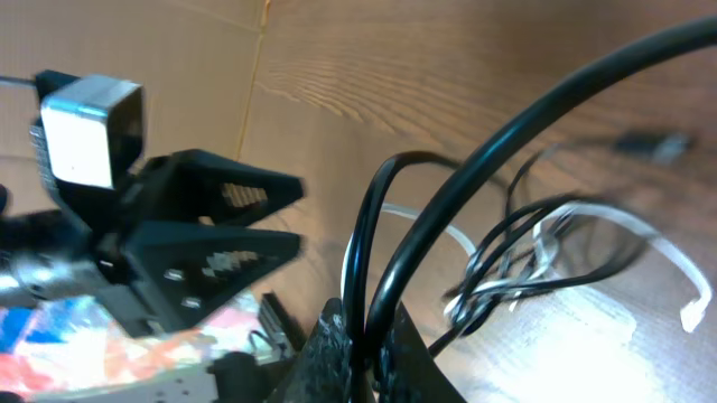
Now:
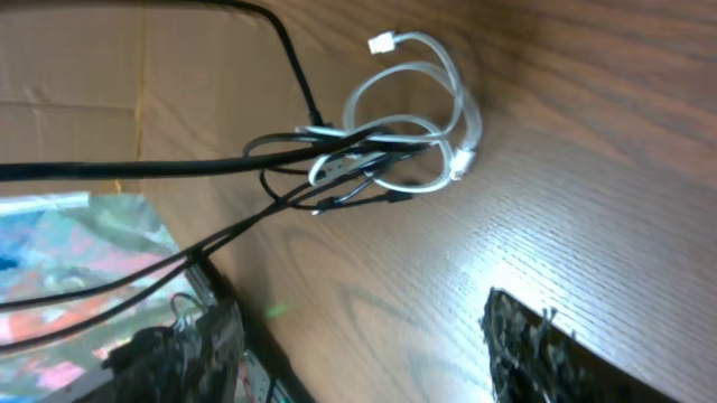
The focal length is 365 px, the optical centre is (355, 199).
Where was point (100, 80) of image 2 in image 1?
hidden
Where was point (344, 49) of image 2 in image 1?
[409, 131]
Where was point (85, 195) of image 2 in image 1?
hidden
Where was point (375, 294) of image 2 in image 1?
[429, 326]
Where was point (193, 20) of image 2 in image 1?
[289, 110]
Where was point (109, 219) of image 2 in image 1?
hidden
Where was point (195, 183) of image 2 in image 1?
hidden
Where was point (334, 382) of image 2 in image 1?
out of view
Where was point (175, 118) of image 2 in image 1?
hidden
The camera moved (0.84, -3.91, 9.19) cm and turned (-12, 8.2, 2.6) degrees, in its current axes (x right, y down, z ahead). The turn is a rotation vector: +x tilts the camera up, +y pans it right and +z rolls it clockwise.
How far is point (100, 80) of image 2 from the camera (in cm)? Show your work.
Match in image 1: hidden, so can't triangulate
Depth by eye ≈ 73.6 cm
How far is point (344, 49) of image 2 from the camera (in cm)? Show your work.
Match in image 1: (409, 131)
Lens distortion: small
With the camera's turn undone = (409, 131) rotated by (12, -8.2, -2.6) degrees = (353, 47)
Shift in x = 353 - 344 = 9 px, too small to triangulate
Depth by eye ≈ 33.9 cm
